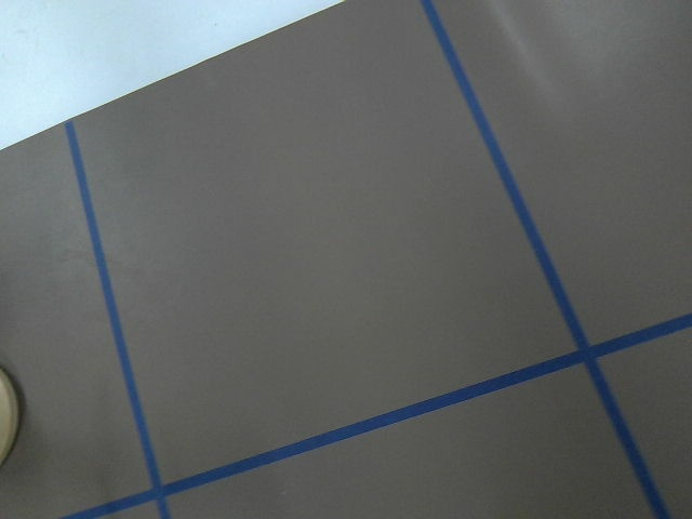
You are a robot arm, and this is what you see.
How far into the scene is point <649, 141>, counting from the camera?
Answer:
approx. 0.432 metres
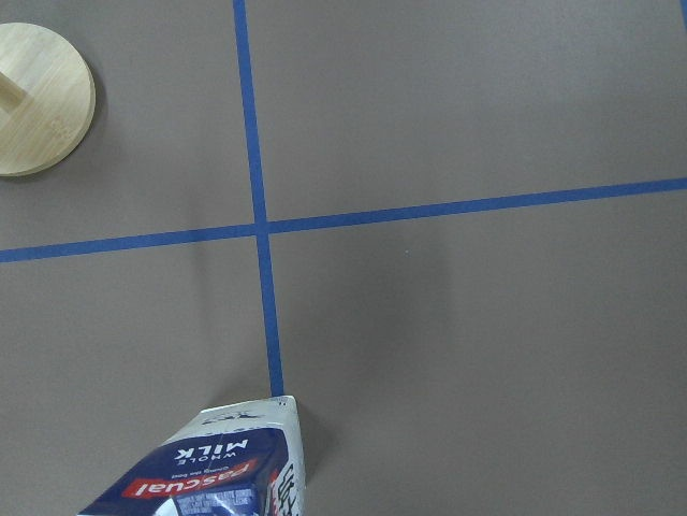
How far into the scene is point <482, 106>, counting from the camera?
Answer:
approx. 0.428 metres
